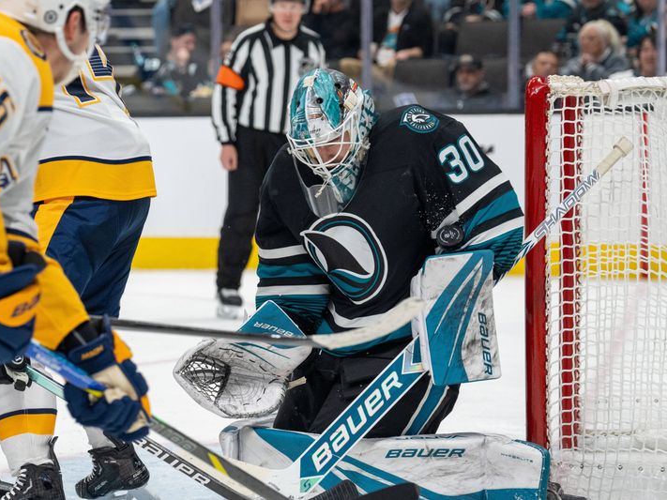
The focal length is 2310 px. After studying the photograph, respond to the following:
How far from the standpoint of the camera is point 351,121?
15.0 feet

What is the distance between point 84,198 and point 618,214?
4.62 feet

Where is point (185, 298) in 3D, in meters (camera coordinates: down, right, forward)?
(0.23, -0.71, 11.06)

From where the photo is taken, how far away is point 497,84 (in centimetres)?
1272

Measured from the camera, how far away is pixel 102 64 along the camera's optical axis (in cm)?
502

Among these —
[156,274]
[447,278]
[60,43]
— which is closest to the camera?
[60,43]

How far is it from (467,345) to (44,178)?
941mm

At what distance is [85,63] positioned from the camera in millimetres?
4927

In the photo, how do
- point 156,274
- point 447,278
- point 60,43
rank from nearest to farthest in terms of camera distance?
1. point 60,43
2. point 447,278
3. point 156,274

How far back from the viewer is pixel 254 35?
34.4 ft

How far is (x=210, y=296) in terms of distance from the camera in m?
11.2

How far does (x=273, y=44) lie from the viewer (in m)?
10.5

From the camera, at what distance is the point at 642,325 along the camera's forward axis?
5.36 metres

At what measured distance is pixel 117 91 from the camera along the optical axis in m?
5.11

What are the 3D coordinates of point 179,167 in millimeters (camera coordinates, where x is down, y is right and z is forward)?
(-455, -847, 12707)

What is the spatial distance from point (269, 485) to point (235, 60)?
6.35 metres

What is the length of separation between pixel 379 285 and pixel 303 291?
245 mm

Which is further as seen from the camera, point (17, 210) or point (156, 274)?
point (156, 274)

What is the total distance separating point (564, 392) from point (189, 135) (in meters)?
7.75

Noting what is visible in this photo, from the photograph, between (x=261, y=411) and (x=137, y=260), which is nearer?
(x=261, y=411)

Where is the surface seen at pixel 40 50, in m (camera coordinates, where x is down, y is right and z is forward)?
(-0.28, -0.41, 3.20)

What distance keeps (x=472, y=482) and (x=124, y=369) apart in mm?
1353

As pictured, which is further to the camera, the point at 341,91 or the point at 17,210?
the point at 341,91
